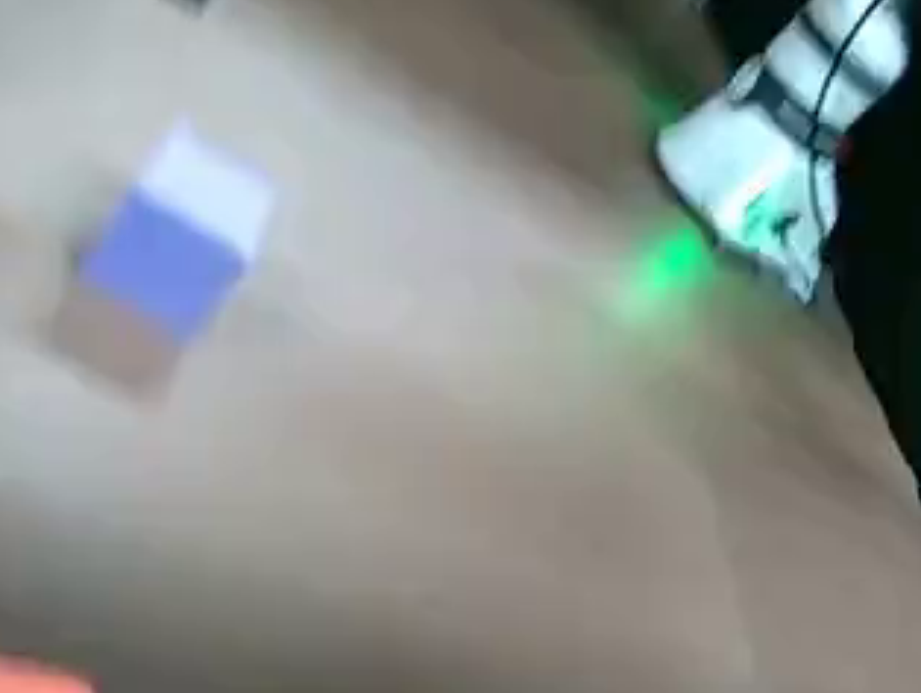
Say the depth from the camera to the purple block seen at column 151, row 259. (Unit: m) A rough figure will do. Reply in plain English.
The camera sees the purple block seen at column 151, row 259 at a depth of 0.52 m.
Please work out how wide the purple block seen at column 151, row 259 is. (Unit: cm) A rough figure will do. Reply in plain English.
Measured across, the purple block seen at column 151, row 259 comes to 6 cm.
